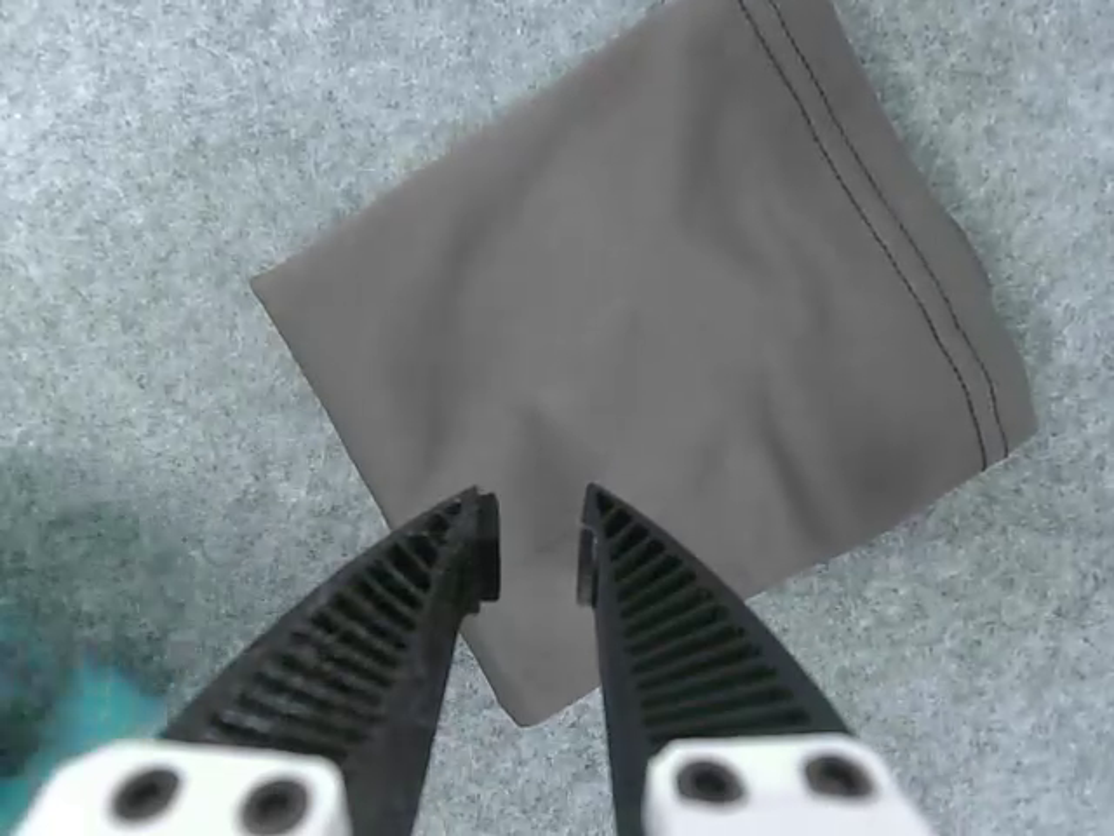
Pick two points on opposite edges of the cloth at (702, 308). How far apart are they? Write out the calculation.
Actual span ≈ 17.1 cm
Edges: (378, 499), (922, 180)
Span in the image = √((922 − 378)² + (499 − 180)²) = 631 px
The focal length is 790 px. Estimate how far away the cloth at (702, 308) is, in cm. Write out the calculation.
Depth = focal length × actual span / span in the image = 790 × 17.1 / 631 = 21.4 cm
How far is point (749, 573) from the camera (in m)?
0.22
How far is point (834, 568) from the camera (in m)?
0.24
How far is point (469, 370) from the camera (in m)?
0.23
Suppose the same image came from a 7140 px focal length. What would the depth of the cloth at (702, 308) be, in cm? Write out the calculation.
Depth = focal length × actual span / span in the image = 7140 × 17.1 / 631 = 193.5 cm
